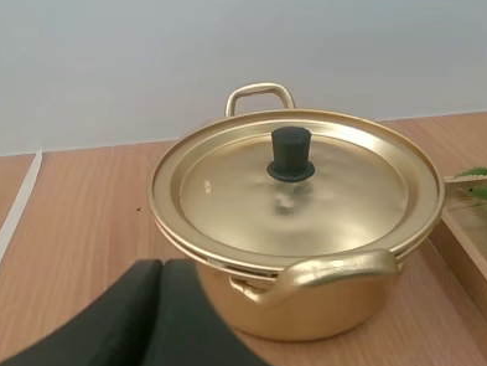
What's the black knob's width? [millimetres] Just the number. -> 21
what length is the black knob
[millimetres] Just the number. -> 32
